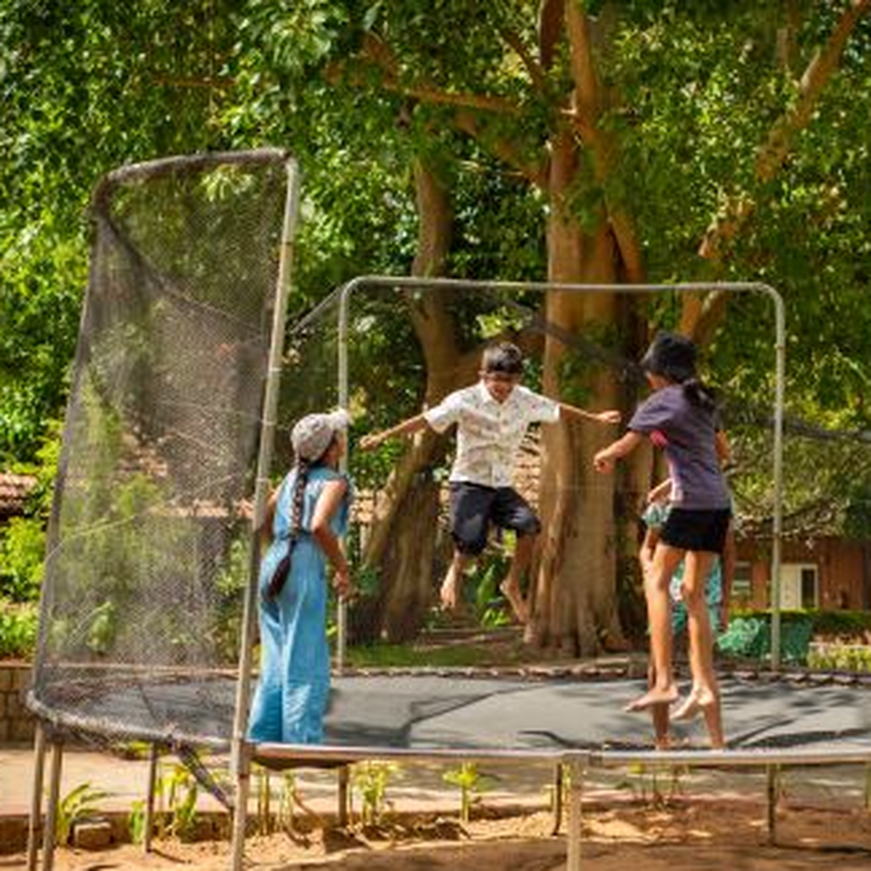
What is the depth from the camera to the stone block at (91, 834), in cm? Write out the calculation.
Opposite edges: (70, 834), (113, 834)
Physical size parallel to the image plane: about 19.1 cm
Size in the image = 113 - 70 = 43 px
Focal length: about 1900 px
Depth = focal length * physical size / size in the image = 1900 * 19.1 / 43 = 844.0 cm
